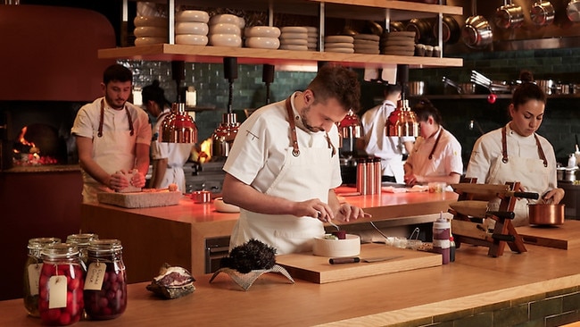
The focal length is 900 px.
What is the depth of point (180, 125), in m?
5.809
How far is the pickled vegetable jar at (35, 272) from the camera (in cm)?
298.6
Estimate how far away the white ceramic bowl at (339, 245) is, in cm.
390.8
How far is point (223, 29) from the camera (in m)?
5.746
